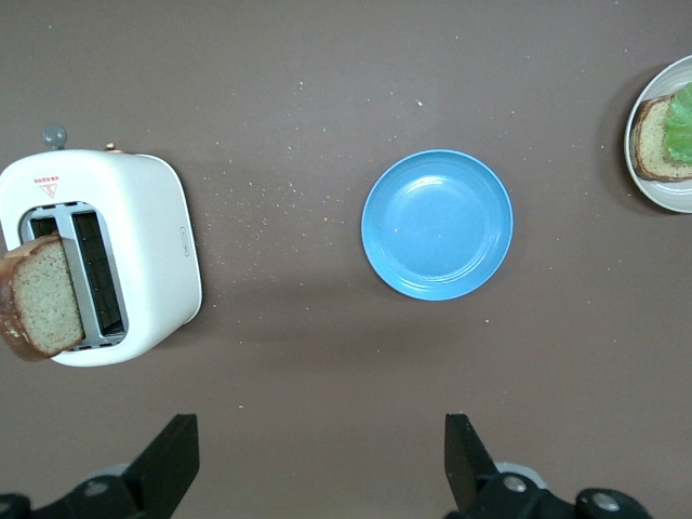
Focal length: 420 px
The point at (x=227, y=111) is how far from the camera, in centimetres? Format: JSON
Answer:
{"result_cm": 54.3}
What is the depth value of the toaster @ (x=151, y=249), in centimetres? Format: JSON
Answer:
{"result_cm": 44.2}
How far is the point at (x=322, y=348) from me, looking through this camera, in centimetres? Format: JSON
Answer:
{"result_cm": 60.2}
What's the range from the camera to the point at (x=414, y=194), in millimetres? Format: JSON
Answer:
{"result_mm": 556}
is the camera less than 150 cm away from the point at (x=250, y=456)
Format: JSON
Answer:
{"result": true}
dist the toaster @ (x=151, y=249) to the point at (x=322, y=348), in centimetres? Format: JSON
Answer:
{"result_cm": 27.1}
